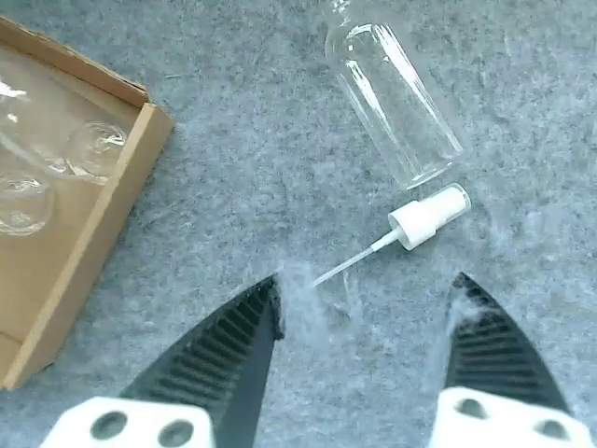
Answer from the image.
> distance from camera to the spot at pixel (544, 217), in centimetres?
24.2 centimetres or so.
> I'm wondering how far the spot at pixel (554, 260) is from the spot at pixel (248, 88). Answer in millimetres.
It comes to 201 millimetres.
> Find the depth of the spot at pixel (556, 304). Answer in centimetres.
24.3 centimetres.
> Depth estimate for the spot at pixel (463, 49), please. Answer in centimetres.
Maybe 24.1 centimetres.
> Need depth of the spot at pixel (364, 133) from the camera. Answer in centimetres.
Somewhere near 24.0 centimetres.
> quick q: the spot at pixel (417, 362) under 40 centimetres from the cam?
yep
